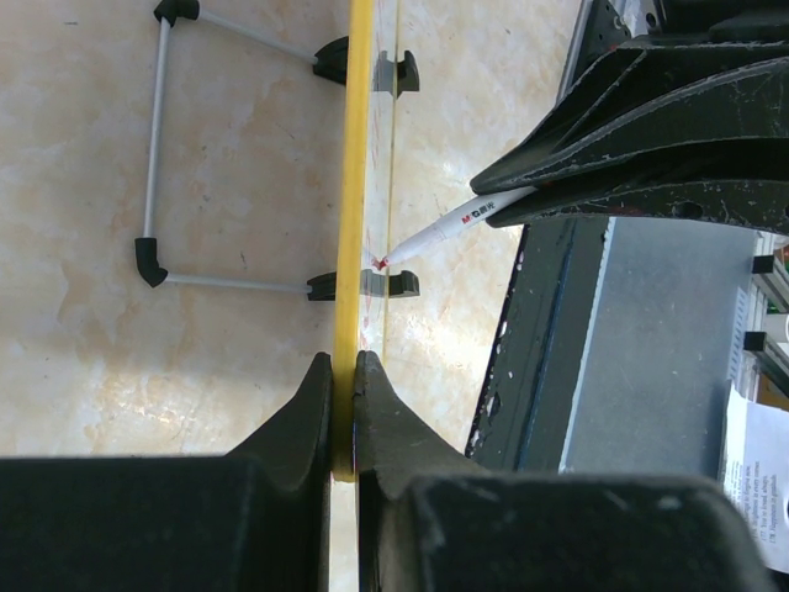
How much does the wrist need to advance for the fingertips to be even with the white marker (millimetres)? 94 mm.
Is the white marker leftward or rightward of the gripper? Right.
